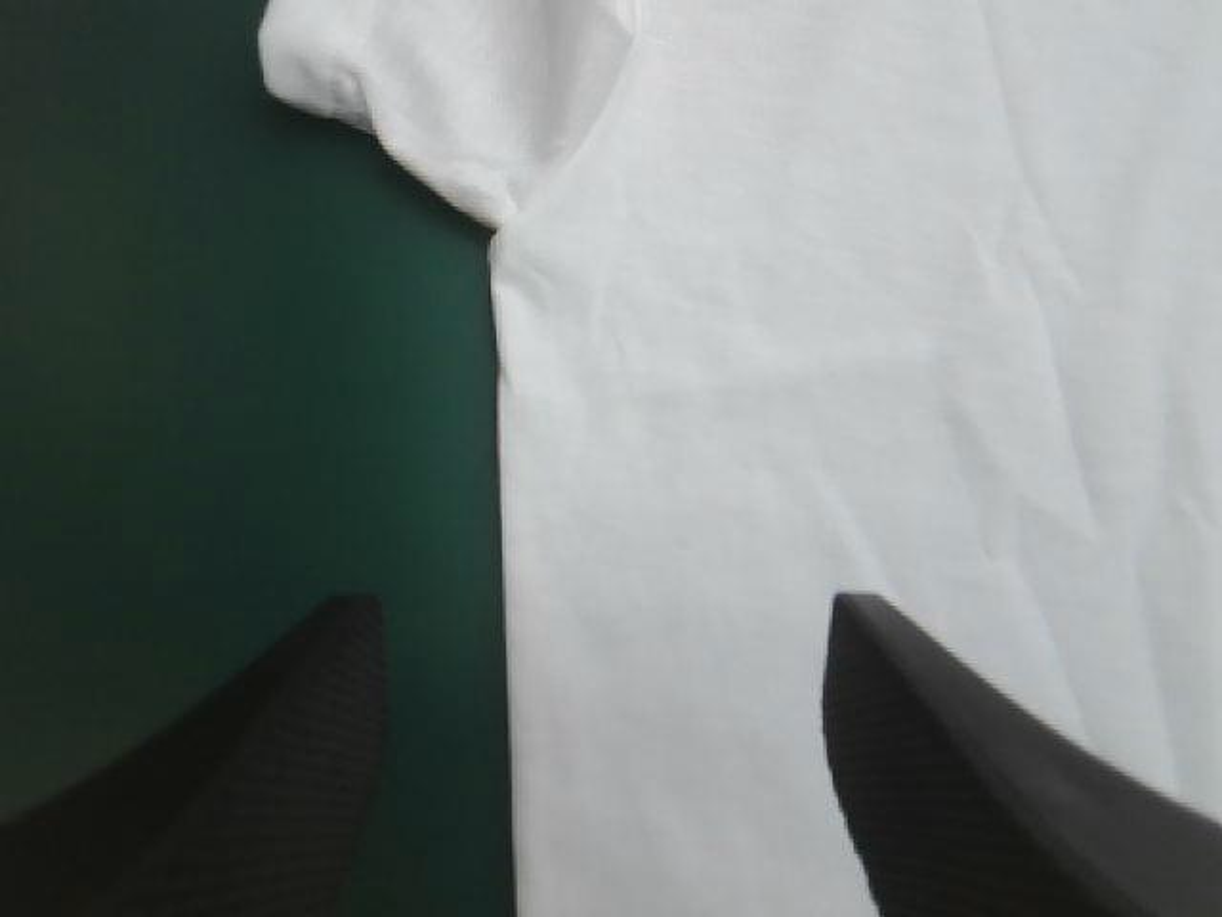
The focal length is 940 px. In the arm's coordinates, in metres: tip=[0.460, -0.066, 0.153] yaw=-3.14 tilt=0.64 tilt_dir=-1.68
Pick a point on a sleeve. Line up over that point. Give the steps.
Sleeve: at (459, 96)
Going straight down, the gripper lands at: (585, 667)
Offset right in the picture ≈ -0.026 m
Offset up in the picture ≈ 0.124 m
Picture right, in the arm's axes = (cos(yaw), sin(yaw)) = (cos(-3.14), sin(-3.14)) = (-1.000, -0.002)
Picture up, in the arm's axes = (-sin(yaw), cos(yaw)) = (0.002, -1.000)
Move = offset right × picture right + offset up × picture up = -0.026 × (-1.000, -0.002) + 0.124 × (0.002, -1.000) = (0.026, -0.124) m
Target = tip + move = (0.460, -0.066) + (0.026, -0.124) = (0.486, -0.190) m
Length of the move = √(0.026² + (-0.124)²) = 0.127 m
Lined up before moving (within 0.02 m)? 0.127 ≥ 0.02, so no
